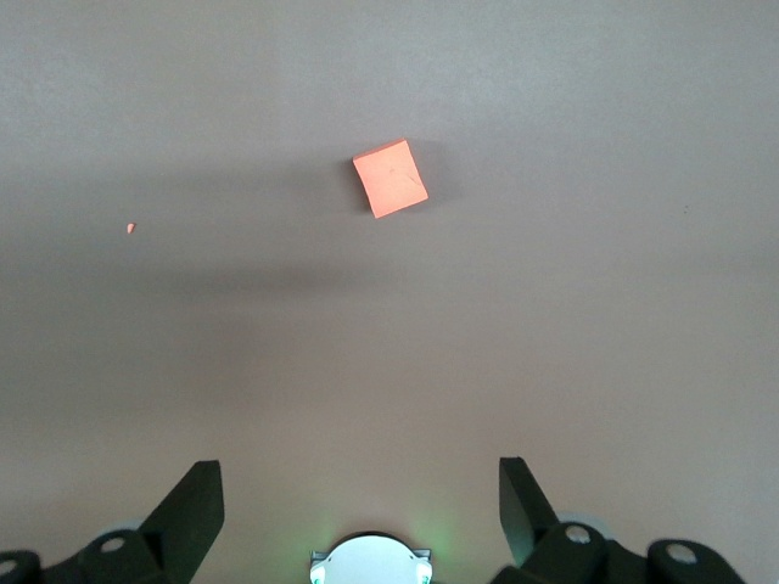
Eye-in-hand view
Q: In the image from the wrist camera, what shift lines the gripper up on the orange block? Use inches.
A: right by 0.5 inches / up by 5.5 inches
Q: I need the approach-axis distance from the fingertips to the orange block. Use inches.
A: approximately 13.2 inches
